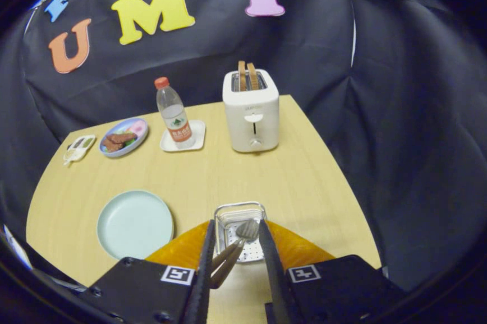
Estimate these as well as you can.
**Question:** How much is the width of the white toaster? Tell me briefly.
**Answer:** About 11.0 centimetres.

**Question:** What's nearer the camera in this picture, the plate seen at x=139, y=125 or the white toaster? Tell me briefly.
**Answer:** The white toaster is nearer the lens.

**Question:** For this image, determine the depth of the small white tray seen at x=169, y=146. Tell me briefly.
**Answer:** About 51.4 centimetres.

